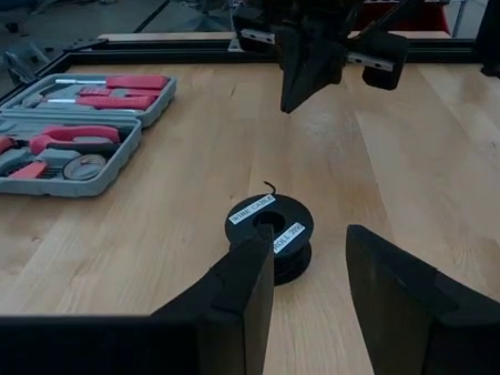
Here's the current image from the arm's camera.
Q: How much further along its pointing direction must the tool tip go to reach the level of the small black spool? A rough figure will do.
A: 16 centimetres
